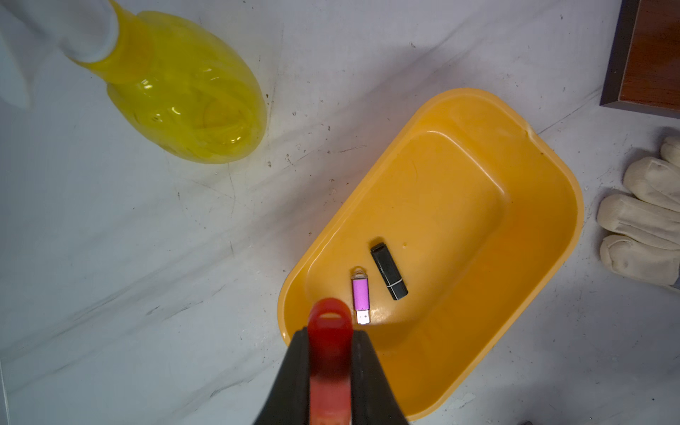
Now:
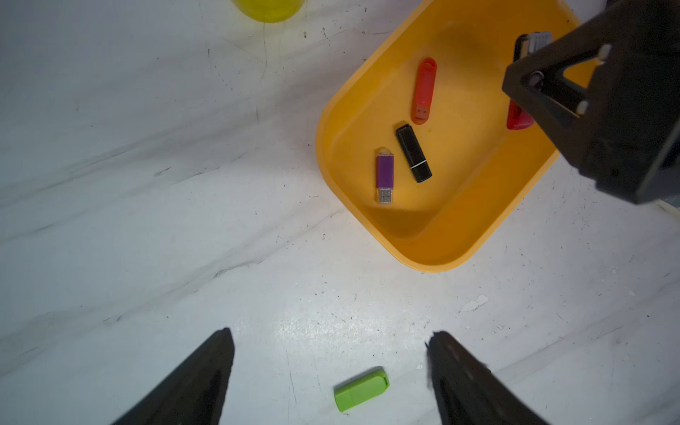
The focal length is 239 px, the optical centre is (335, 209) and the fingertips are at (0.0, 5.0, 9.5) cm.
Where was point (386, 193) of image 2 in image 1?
[363, 314]
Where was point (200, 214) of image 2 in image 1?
[190, 344]
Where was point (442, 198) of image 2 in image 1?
[421, 308]
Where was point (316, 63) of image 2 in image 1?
[284, 191]
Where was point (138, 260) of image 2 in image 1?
[142, 388]
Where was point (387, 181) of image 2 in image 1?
[364, 303]
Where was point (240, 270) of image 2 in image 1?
[233, 389]
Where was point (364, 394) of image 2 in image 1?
out of view
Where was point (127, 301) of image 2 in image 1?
[138, 422]
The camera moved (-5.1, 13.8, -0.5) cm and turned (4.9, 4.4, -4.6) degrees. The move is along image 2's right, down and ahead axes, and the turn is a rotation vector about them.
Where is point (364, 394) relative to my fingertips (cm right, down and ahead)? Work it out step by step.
In image 1: out of view, so can't triangulate
Depth ≈ 24.7 cm
Right of the camera ≈ 3.0 cm
Down from the camera ≈ 17.9 cm
From the fingertips = (right, down, depth) - fingertips = (3.0, 17.9, 24.7) - (0.0, 5.0, 9.5) = (3.0, 12.9, 15.2) cm
Between the fingers? no
